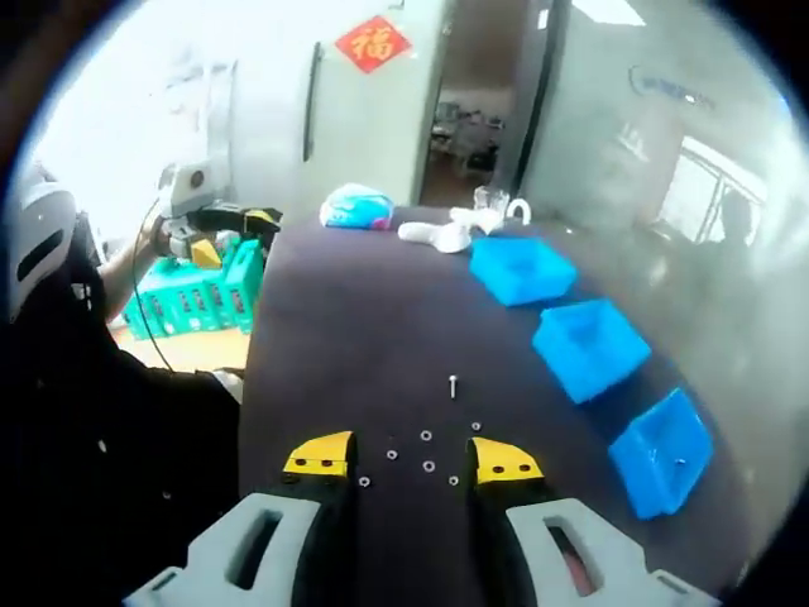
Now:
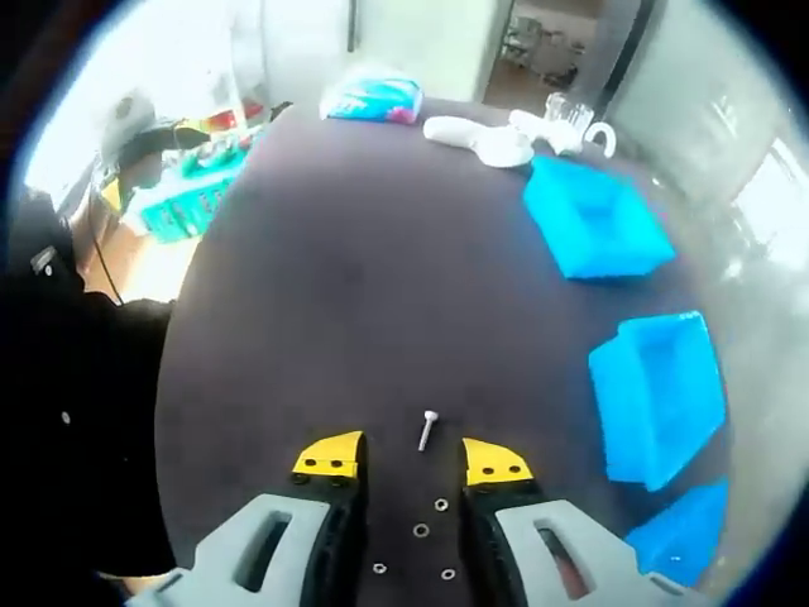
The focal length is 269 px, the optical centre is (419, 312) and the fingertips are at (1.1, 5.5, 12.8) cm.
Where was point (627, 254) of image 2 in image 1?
[545, 281]
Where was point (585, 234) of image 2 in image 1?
[513, 276]
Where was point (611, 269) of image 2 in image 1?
[537, 295]
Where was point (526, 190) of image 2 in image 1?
[471, 263]
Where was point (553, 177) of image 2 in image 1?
[486, 248]
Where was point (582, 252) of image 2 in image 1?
[513, 287]
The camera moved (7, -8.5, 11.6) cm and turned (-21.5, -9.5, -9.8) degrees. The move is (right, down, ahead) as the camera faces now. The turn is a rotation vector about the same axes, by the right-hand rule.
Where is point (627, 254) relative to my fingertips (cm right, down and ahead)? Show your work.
Match in image 1: (545, 281)
Lens distortion: too large to triangulate
Depth by eye ~ 19.0 cm
Right of the camera ~ 19.3 cm
Down from the camera ~ -5.4 cm
Offset = (right, down, depth) - fingertips = (19.3, -5.4, 19.0) - (1.1, 5.5, 12.8) = (18.2, -10.9, 6.2) cm
Would the fingertips close on that exact spot? no
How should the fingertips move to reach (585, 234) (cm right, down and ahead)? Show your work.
Match in image 1: (513, 276)
Lens distortion: too large to triangulate
Depth by eye ~ 18.3 cm
Right of the camera ~ 13.6 cm
Down from the camera ~ -6.4 cm
Offset = (right, down, depth) - fingertips = (13.6, -6.4, 18.3) - (1.1, 5.5, 12.8) = (12.5, -11.9, 5.5) cm
Would the fingertips close on that exact spot? no
